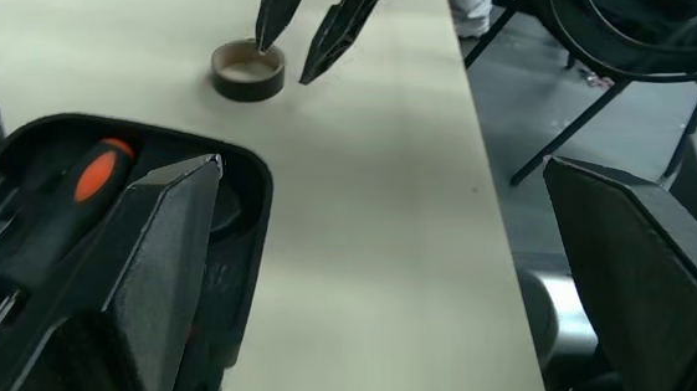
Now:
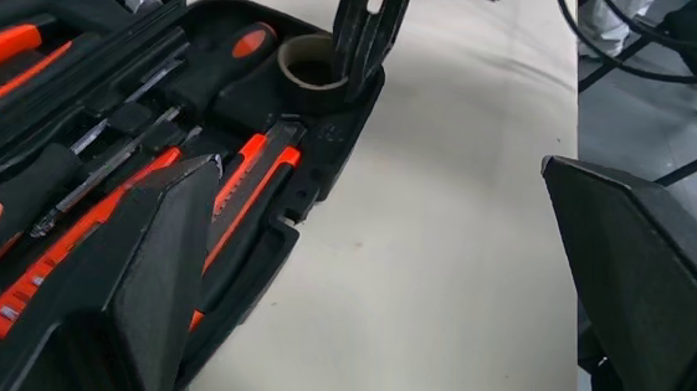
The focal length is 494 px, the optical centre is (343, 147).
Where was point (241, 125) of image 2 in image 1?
hidden
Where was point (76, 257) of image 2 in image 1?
on the gripper
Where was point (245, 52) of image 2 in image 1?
[92, 190]
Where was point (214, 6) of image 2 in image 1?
[43, 129]
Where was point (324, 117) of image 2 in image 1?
[212, 248]
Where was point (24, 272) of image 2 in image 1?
out of view
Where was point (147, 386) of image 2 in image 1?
on the gripper
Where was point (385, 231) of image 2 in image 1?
[319, 375]
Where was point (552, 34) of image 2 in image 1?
[437, 60]
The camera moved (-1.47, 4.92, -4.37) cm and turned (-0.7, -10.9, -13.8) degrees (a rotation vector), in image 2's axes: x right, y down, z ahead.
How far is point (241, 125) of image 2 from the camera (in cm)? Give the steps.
Same point in image 1: hidden, so can't triangulate
Depth by eye ≈ 26.0 cm
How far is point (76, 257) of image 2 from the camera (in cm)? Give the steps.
Same point in image 1: it moves with the camera, so can't triangulate
Depth by eye ≈ 6.5 cm
